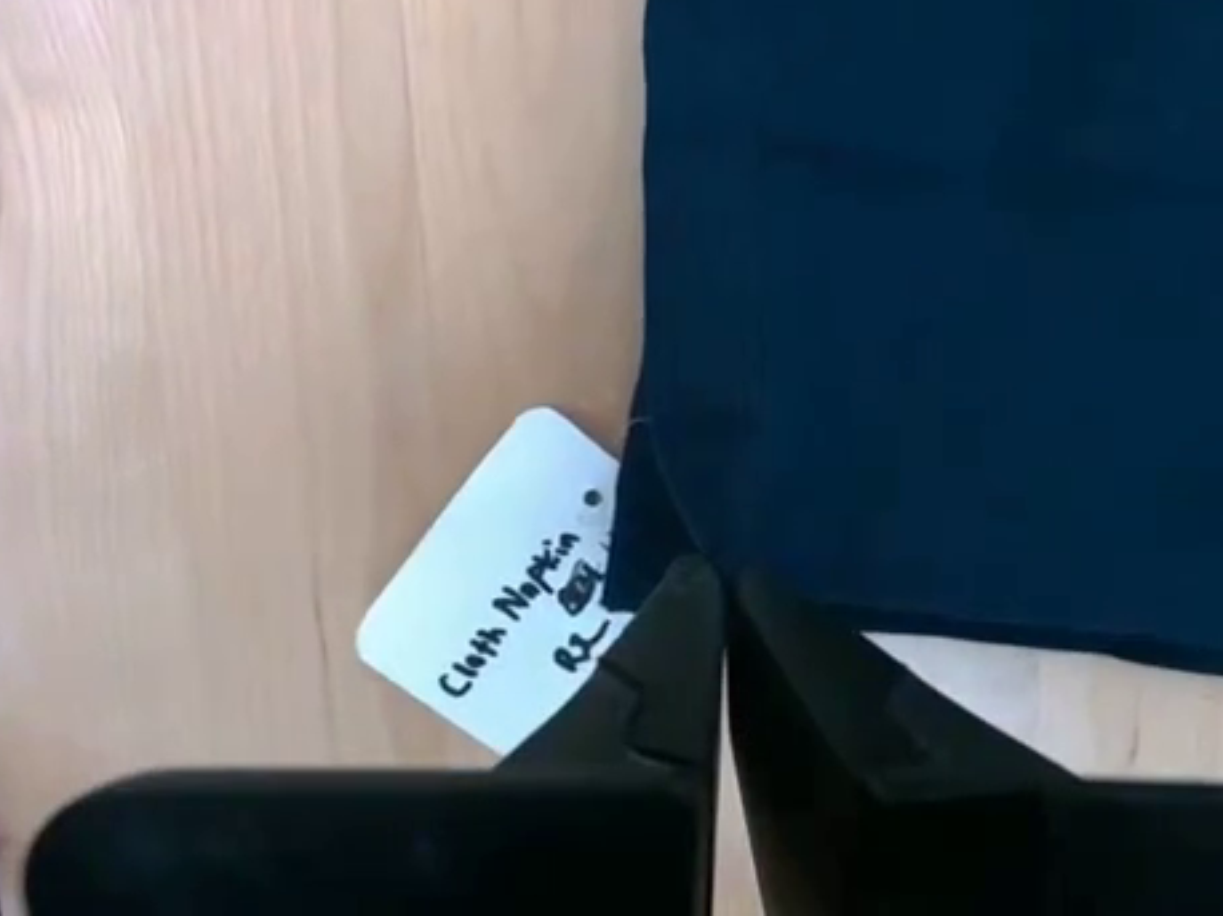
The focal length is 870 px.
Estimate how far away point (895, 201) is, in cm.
12.9
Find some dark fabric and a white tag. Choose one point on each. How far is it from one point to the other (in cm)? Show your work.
Dark fabric: at (1066, 391), depth ≈ 13.2 cm
White tag: at (487, 631), depth ≈ 14.4 cm
Difference in the image plane ≈ 9.9 cm
Depth difference = 14.4 - 13.2 = 1.2 cm
Total distance = √(difference in the image plane² + depth difference²) = √(9.9² + 1.2²) = 10.0 cm
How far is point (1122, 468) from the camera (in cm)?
13.2
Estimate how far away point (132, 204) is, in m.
0.138
